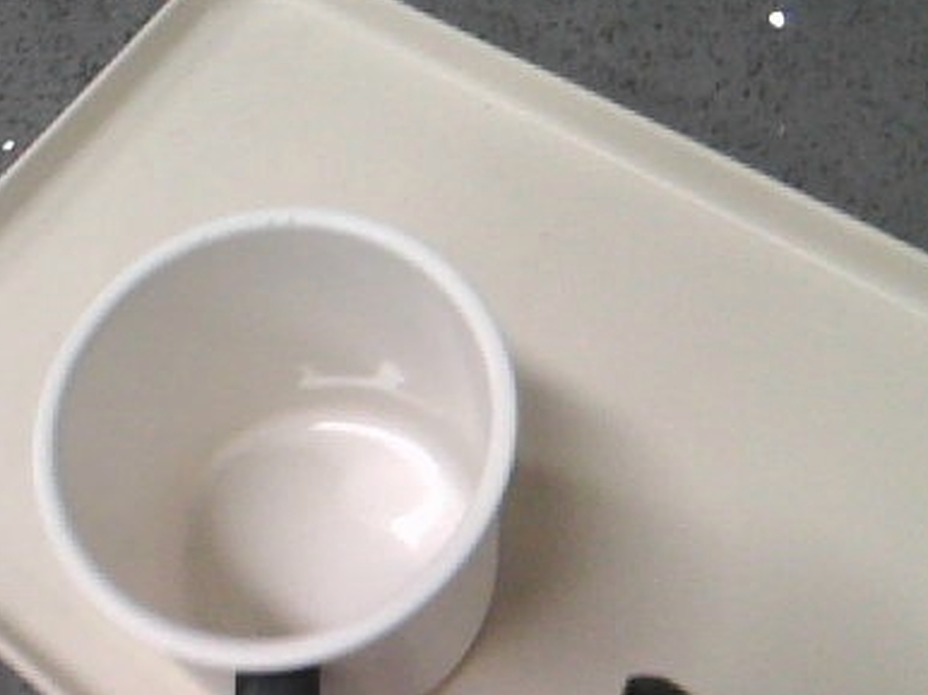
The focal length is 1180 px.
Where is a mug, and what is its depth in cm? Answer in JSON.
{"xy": [277, 419], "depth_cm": 31.9}
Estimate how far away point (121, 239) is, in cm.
35.8
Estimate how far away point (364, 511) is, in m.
0.31
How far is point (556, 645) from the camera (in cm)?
28.8
